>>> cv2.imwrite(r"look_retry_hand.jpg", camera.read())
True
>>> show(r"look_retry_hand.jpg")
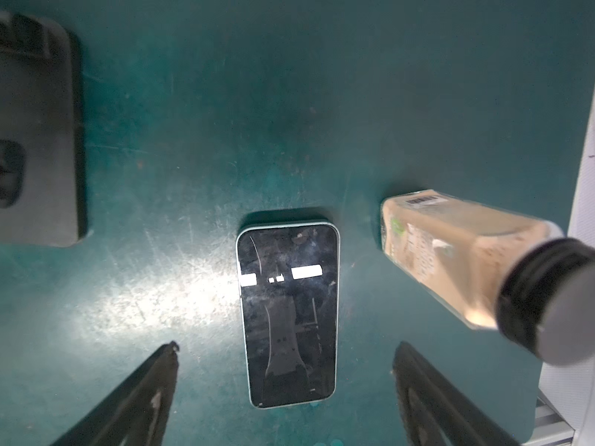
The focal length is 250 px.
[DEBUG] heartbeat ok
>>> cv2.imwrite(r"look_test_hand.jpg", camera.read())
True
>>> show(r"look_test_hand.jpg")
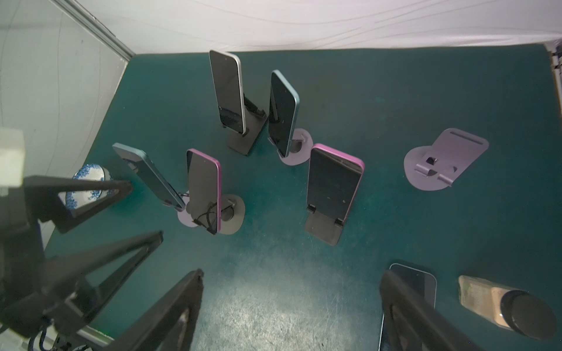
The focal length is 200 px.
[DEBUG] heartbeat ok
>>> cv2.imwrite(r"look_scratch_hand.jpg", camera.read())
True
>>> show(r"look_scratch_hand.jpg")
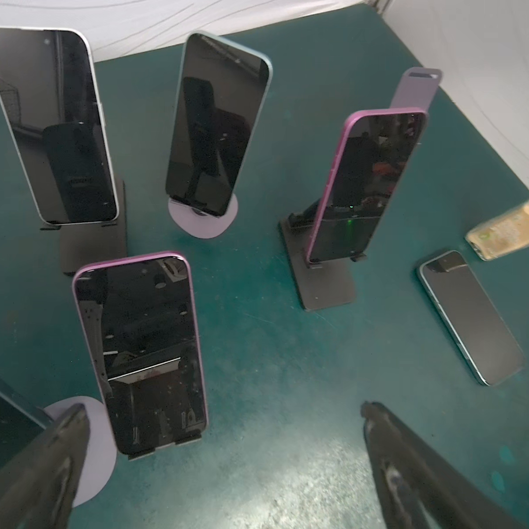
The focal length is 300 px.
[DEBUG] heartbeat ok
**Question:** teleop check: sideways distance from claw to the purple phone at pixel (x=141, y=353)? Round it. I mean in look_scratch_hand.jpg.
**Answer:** 5 centimeters to the left.

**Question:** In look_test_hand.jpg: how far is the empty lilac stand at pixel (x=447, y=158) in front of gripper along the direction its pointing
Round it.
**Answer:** 22 centimeters or so.

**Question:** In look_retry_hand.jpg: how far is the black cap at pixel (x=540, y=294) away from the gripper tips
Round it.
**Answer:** roughly 9 centimeters

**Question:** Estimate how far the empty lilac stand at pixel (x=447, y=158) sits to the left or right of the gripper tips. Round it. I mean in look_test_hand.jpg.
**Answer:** Something like 25 centimeters to the right.

